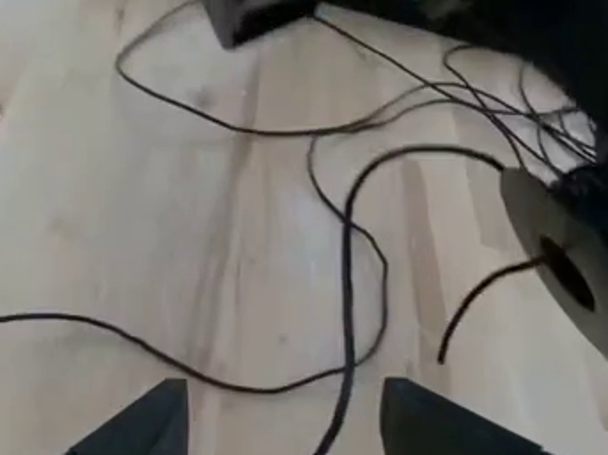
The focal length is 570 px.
Query: What is the depth gap between the gripper fingertips and the spool seen at <580, 273>, along the approach direction only?
Options: 6 inches | 2 inches | 10 inches | 3 inches
Result: 2 inches
Query: sideways offset the spool seen at <580, 273> vs gripper
Options: 3 inches to the left | 3 inches to the right
Result: 3 inches to the right
Query: Would the jaws have to travel up or down in the wrist-cam image to be aimed directly at the spool seen at <580, 273>?
Options: up | down
Result: up
